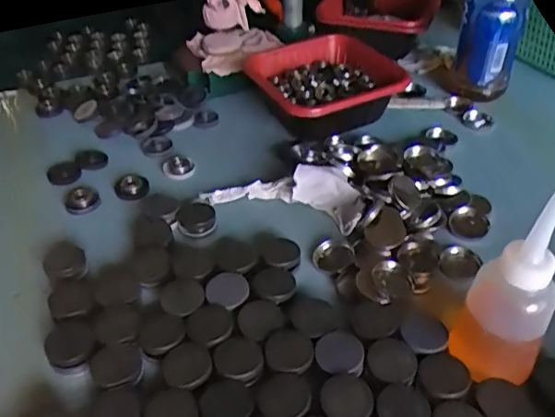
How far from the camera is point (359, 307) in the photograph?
1.265 feet

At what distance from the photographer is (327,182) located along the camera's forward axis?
0.470 meters

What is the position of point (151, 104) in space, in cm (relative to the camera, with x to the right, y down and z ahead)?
(-14.2, -11.7, 59.1)

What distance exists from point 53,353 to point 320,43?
44.0 centimetres

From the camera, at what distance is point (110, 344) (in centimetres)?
36.6

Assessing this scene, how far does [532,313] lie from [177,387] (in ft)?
0.732

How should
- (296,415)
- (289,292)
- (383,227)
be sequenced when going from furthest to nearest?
(383,227)
(289,292)
(296,415)

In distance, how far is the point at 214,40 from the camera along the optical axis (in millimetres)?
642

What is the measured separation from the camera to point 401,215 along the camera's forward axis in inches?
18.10

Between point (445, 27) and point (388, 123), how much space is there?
269mm

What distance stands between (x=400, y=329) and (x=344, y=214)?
13.4 cm

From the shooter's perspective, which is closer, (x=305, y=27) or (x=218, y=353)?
(x=218, y=353)

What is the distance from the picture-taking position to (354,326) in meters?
0.372

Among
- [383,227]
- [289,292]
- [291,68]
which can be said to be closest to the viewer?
[289,292]

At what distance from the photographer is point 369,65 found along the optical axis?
0.587 metres

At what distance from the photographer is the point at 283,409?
12.72 inches

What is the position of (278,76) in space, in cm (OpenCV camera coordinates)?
(0.2, -15.0, 59.3)

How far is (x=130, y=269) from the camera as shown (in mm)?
431

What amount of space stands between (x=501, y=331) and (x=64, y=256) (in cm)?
33.7

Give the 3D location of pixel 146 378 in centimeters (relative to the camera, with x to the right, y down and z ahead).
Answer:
(-8.8, 11.4, 35.2)

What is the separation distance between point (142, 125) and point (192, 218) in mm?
146

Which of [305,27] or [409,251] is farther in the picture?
[305,27]

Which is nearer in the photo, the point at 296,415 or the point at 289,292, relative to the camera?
the point at 296,415
